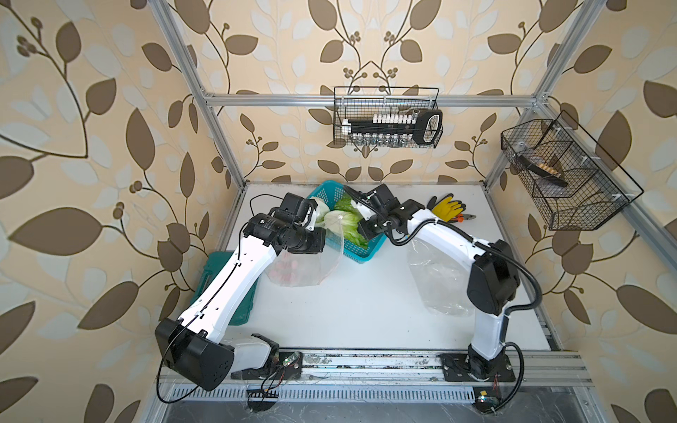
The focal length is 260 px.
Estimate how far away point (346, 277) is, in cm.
93.5
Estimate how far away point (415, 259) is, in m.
0.97
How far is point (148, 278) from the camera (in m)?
0.71
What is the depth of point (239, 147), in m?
1.13
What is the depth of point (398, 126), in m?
0.85
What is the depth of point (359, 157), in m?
1.15
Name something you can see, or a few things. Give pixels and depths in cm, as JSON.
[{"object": "black socket wrench set", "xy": [422, 127], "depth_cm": 85.5}]
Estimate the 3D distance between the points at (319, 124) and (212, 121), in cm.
40.7
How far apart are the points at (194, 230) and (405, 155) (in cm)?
88.5
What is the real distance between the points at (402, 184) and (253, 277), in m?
0.89
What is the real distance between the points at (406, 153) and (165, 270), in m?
0.98
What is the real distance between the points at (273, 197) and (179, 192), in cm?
39.6
